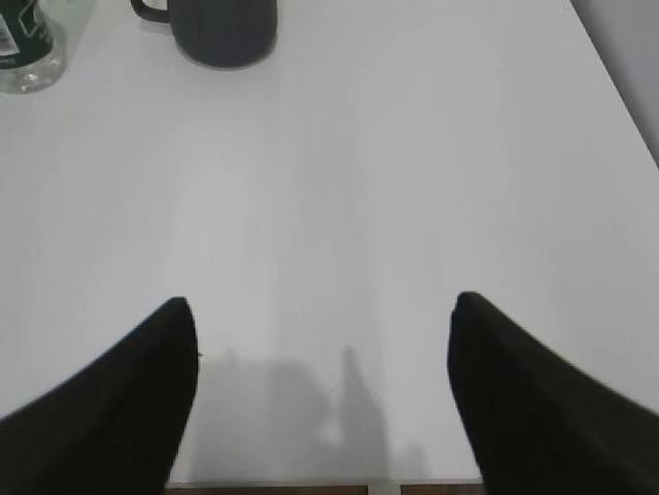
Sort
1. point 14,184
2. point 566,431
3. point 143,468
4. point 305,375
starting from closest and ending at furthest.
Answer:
1. point 566,431
2. point 143,468
3. point 305,375
4. point 14,184

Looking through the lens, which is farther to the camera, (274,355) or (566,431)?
(274,355)

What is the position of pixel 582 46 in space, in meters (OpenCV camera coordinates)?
(0.227, -0.165, 0.463)

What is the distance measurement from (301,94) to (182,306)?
0.321 metres

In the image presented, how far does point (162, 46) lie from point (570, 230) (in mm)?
351

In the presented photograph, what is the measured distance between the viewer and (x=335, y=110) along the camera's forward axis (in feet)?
1.307

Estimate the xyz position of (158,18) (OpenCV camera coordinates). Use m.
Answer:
(-0.143, -0.173, 0.419)

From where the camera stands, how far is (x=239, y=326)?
0.962 ft

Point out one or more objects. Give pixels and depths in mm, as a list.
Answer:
- cestbon [25,46]: 361 mm
- bare white worktop [359,185]: 358 mm
- dark grey mug [221,29]: 382 mm

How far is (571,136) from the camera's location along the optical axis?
39.8 cm

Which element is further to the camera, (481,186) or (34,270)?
(481,186)

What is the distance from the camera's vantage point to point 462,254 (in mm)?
332

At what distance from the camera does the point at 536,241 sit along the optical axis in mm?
341

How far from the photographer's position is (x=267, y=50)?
0.420 m

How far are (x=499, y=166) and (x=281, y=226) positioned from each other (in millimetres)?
169

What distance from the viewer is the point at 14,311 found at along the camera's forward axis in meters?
0.289

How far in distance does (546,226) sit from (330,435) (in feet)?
0.665

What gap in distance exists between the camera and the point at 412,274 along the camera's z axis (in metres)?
0.320
